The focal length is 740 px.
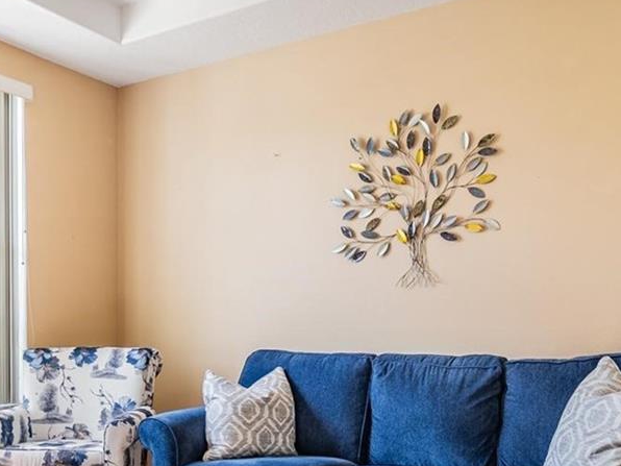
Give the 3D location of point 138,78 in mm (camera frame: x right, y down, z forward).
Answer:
(-1137, -965, 4946)

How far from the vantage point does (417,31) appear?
4.04m

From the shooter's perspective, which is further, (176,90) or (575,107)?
(176,90)

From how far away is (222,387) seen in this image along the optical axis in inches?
138

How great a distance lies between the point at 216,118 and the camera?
465 cm

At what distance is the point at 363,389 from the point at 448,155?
1238mm

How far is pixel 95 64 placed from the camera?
4.65 m

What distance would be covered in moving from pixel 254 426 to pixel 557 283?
61.0 inches

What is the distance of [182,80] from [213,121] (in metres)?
0.38

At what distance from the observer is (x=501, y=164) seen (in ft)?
12.2

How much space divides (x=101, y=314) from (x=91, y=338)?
0.18 m

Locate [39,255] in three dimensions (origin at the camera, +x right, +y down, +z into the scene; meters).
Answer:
(-1.63, 0.15, 4.34)

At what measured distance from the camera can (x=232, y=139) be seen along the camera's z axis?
457cm

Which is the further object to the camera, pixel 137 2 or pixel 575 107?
pixel 137 2

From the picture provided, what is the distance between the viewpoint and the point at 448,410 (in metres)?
3.22

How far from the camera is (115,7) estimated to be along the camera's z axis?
4310 mm

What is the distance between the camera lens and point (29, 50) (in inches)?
174

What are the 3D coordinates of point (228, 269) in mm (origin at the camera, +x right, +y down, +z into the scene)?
(-509, 240, 4481)

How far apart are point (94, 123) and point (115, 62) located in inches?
18.7

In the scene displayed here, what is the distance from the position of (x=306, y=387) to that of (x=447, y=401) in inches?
28.6
